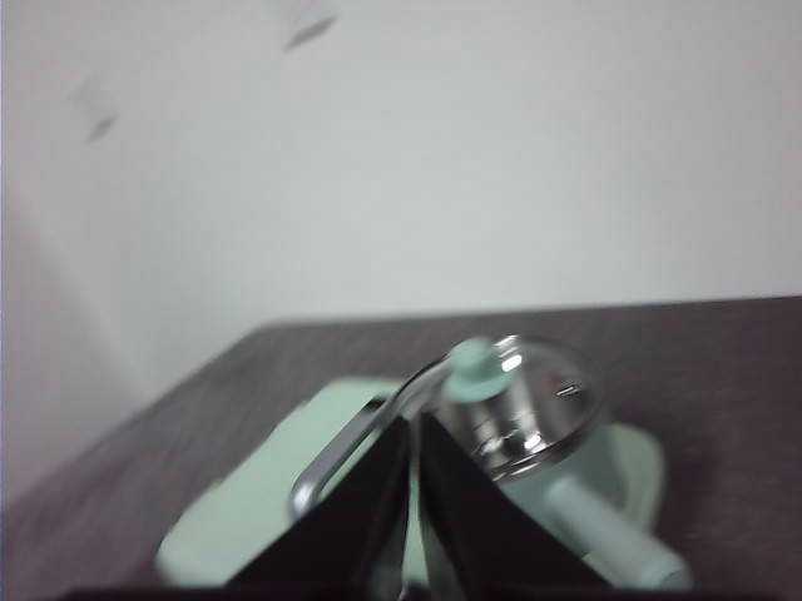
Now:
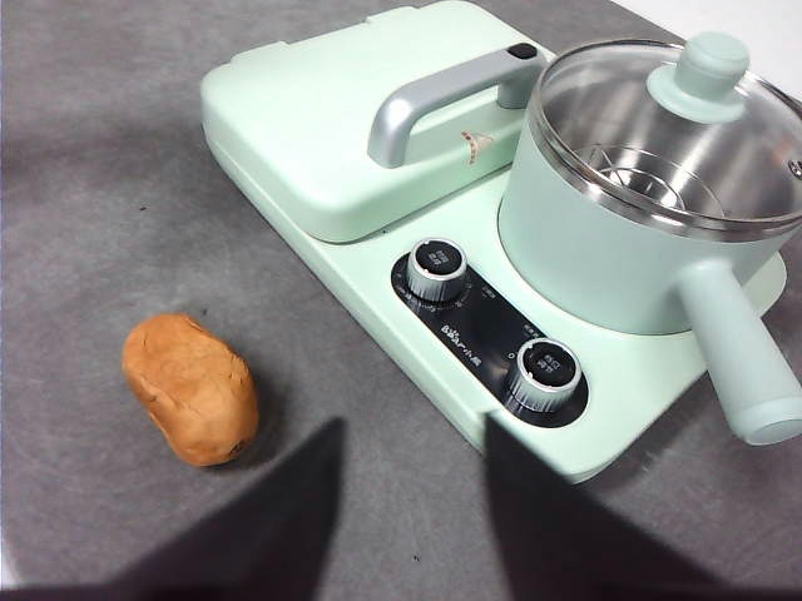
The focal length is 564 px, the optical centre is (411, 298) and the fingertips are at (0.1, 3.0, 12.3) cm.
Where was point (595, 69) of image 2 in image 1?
[416, 397]
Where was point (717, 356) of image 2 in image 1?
[604, 553]
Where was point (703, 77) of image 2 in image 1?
[472, 371]
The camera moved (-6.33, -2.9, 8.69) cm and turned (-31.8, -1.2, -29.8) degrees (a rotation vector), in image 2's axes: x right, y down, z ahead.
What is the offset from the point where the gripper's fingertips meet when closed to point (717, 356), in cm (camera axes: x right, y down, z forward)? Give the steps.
Same point in image 1: (604, 553)
Lens distortion: small
Without the rotation = (604, 553) rotated by (31.8, 1.2, 29.8) degrees = (533, 294)
Shift in x = 533 - 717 = -184 px
Pixels from centre = 533 - 411 = 122 px
Depth = (focal length * move right - pixels from centre * move ahead) / shift = (564 * (-6.33) - 122 * 8.69) / (-184) = (-3570.12 - 1060.18) / (-184) = -4630.3 / (-184) = 25.2 cm
Right of the camera = (x - centre x) * depth / focal length = (717 - 411) * 25.2 / 564 = 13.7 cm
Down from the camera = (y - centre y) * depth / focal length = (356 - 298) * 25.2 / 564 = 2.6 cm
Offset = (right, down, depth) - fingertips = (13.7, 2.6, 25.2) - (0.1, 3.0, 12.3) = (13.6, -0.4, 12.9) cm
Between the fingers? no
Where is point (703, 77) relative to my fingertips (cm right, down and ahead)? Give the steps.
Same point in image 1: (472, 371)
Lens distortion: small
Without the rotation = (472, 371) rotated by (31.8, 1.2, 29.8) degrees = (526, 85)
Shift in x = 526 - 703 = -177 px
Pixels from centre = 526 - 411 = 115 px
Depth = (focal length * move right - pixels from centre * move ahead) / shift = (564 * (-6.33) - 115 * 8.69) / (-177) = (-3570.12 - 999.35) / (-177) = -4569.47 / (-177) = 25.8 cm
Right of the camera = (x - centre x) * depth / focal length = (703 - 411) * 25.8 / 564 = 13.4 cm
Down from the camera = (y - centre y) * depth / focal length = (77 - 298) * 25.8 / 564 = -10.1 cm
Offset = (right, down, depth) - fingertips = (13.4, -10.1, 25.8) - (0.1, 3.0, 12.3) = (13.3, -13.1, 13.5) cm
Between the fingers? no
